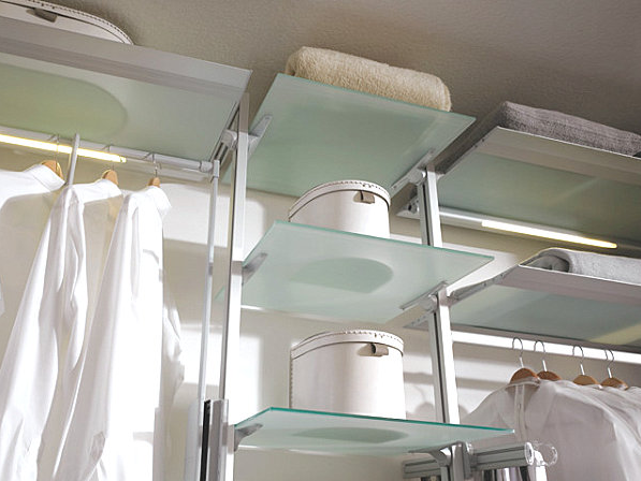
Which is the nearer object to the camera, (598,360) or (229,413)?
(229,413)

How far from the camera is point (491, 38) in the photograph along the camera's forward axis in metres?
1.48

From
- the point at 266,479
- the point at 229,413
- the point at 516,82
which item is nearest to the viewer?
the point at 229,413

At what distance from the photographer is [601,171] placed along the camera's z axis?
5.16 feet

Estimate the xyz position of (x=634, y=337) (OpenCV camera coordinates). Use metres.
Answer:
(0.80, 0.25, 1.74)

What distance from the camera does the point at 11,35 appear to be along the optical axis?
46.7 inches

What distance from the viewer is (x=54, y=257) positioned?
1.09 metres

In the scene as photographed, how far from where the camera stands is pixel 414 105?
53.3 inches

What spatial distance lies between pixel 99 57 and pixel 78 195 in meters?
0.26

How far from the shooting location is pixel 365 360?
114cm

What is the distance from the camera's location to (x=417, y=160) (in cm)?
152

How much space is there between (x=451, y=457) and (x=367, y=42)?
87 centimetres

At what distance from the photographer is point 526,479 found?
1121 millimetres

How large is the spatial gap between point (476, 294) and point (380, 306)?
20cm

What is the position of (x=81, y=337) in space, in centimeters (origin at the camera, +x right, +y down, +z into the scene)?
(-36, 15, 104)

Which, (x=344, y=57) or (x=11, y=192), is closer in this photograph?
(x=11, y=192)

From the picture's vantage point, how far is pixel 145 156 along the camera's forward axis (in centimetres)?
143

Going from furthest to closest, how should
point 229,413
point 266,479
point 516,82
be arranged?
1. point 516,82
2. point 266,479
3. point 229,413

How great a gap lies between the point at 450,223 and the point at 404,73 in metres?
0.47

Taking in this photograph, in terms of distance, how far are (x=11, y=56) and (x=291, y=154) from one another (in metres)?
0.57

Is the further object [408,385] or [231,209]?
[408,385]

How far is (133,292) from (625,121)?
4.34ft

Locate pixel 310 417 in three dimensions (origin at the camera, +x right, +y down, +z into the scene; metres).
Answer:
(-0.01, 0.27, 1.04)
